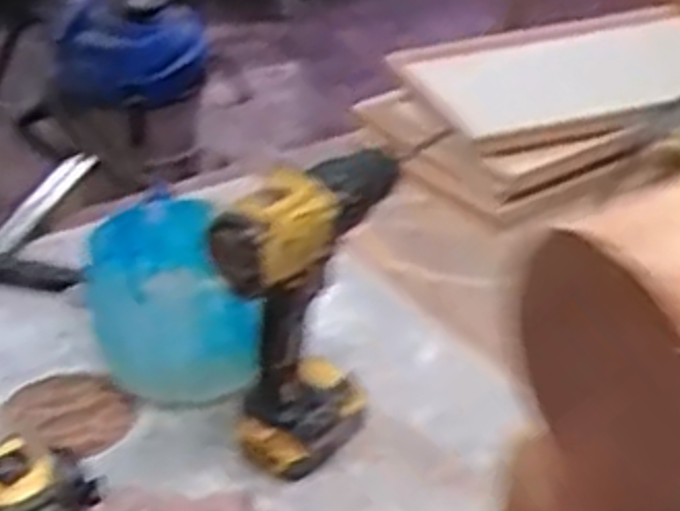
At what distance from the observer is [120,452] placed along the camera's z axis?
0.96m

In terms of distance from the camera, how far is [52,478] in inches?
34.01

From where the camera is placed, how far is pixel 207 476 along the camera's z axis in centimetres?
91.7

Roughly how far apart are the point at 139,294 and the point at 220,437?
0.15 m

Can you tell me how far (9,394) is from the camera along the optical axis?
3.440ft

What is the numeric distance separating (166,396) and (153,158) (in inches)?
69.61

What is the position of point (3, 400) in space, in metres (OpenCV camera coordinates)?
(-0.291, 0.125, 1.044)

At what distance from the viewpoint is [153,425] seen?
1.00m

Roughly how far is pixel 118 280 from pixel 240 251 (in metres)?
0.29

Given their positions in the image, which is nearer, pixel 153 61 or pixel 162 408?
pixel 162 408

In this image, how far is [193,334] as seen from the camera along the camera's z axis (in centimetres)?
100.7

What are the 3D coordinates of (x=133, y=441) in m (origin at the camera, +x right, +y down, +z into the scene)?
(-0.166, 0.149, 0.970)

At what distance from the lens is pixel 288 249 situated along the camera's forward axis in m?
0.82

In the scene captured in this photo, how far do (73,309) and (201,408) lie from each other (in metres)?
0.21

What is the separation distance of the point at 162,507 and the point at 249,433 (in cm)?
8.7

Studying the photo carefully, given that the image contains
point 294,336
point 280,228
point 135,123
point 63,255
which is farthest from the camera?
point 135,123

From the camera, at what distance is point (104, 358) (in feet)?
3.48

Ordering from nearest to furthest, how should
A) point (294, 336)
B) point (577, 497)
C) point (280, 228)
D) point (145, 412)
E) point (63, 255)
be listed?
point (577, 497)
point (280, 228)
point (294, 336)
point (145, 412)
point (63, 255)

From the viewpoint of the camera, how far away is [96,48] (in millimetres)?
2660

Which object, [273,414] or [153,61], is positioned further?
[153,61]

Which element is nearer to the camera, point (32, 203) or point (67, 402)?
point (67, 402)

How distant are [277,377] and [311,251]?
117mm

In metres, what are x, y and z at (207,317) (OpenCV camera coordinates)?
(-0.108, 0.051, 0.996)
